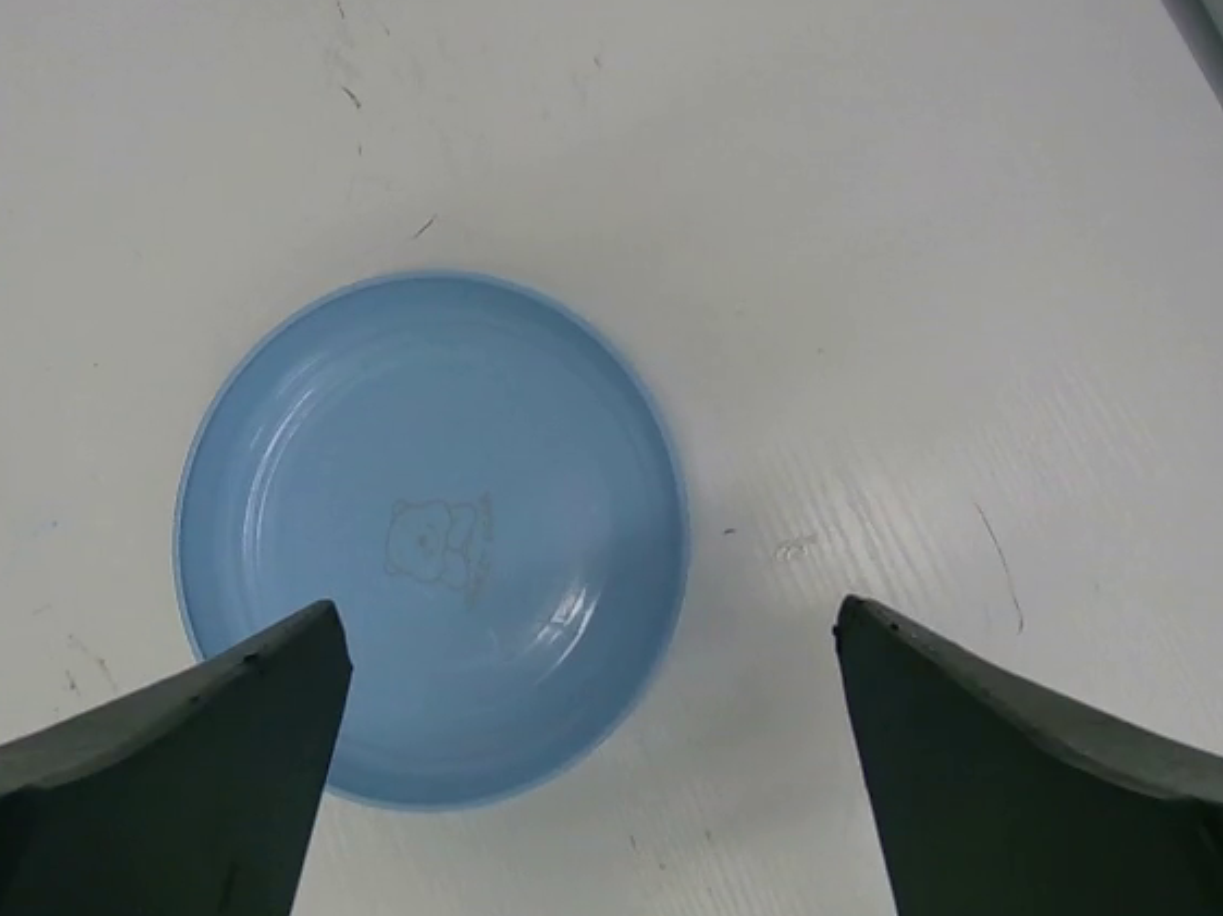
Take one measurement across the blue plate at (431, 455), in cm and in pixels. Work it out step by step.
Real span ≈ 19.7 cm
Opposite edges: (254, 350), (621, 718)
Span in pixels = √((621 - 254)² + (718 - 350)²) = 520 px
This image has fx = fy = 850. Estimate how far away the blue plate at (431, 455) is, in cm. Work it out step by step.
Distance = focal length × real span / span in pixels = 850 × 19.7 / 520 = 32.2 cm
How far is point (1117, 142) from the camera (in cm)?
30.1
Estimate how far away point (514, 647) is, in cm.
32.2
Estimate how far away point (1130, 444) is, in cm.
29.5
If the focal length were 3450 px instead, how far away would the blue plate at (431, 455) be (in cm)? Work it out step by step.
Distance = focal length × real span / span in pixels = 3450 × 19.7 / 520 = 130.7 cm
